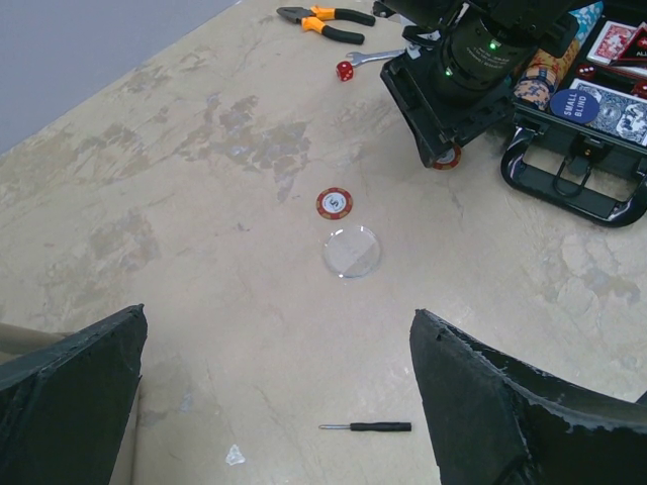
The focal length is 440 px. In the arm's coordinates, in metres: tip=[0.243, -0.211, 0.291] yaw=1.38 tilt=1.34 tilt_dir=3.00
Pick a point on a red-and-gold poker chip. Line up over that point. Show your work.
Red-and-gold poker chip: at (335, 199)
Spot straight below the gripper: (348, 416)
Gap right in the image: about -0.003 m
Gap up in the image: about 0.225 m
Image right, in the arm's axes = (cos(yaw), sin(yaw)) = (cos(1.38), sin(1.38)) = (0.190, 0.982)
Image up, in the arm's axes = (-sin(yaw), cos(yaw)) = (-0.982, 0.190)
Move = gap right * image right + gap up * image up = -0.003 * (0.190, 0.982) + 0.225 * (-0.982, 0.190) = (-0.222, 0.040) m
Target = tip + move = (0.243, -0.211) + (-0.222, 0.040) = (0.021, -0.171) m
Length of the move = sqrt((-0.222)^2 + 0.040^2) = 0.226 m
Lined up before moving (within 0.02 m)? 0.226 >= 0.02, so no
